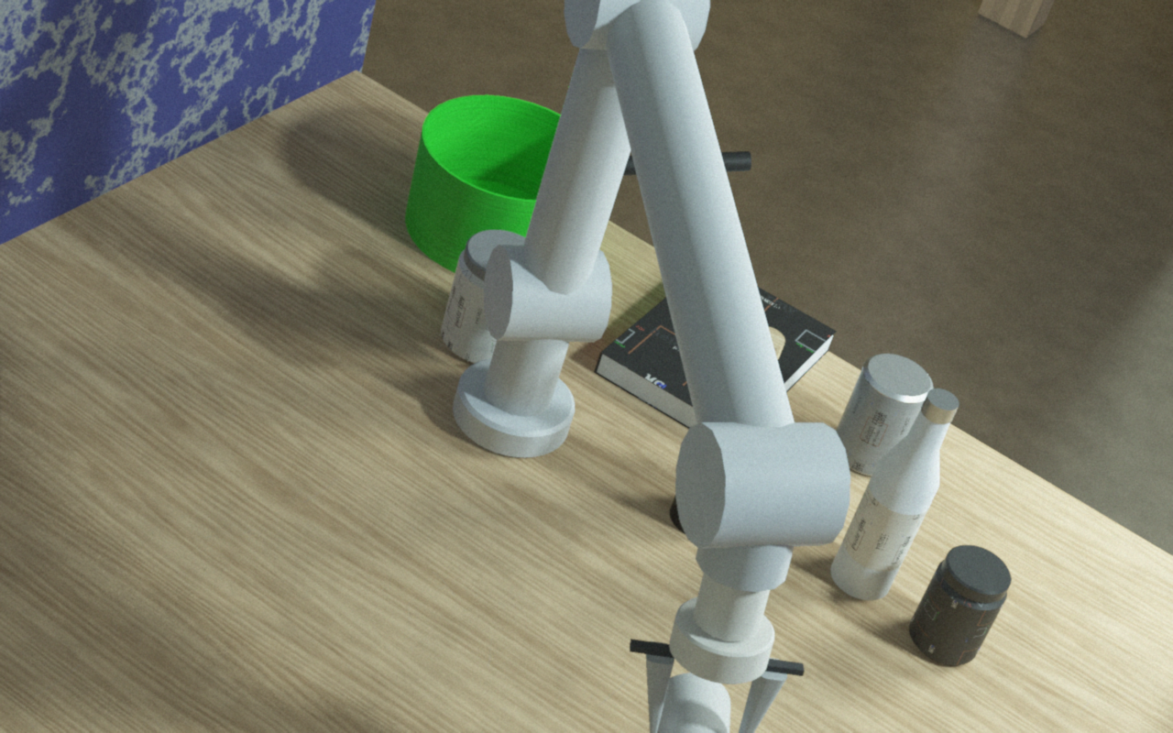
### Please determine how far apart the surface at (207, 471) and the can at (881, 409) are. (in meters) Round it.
0.7 metres

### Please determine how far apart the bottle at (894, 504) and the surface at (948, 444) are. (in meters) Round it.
0.3 metres

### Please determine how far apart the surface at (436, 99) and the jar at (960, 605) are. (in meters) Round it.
2.1 metres

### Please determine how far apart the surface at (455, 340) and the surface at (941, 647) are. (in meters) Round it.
0.6 metres

